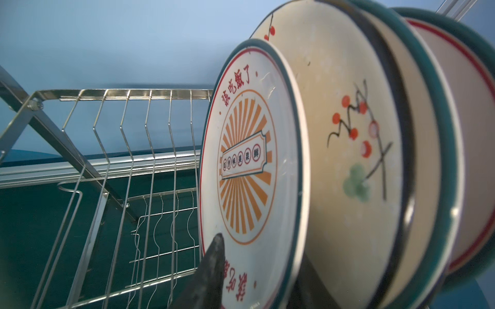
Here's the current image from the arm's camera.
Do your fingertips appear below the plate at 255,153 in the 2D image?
Yes

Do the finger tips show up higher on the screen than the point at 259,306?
Yes

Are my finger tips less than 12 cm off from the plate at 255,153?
Yes

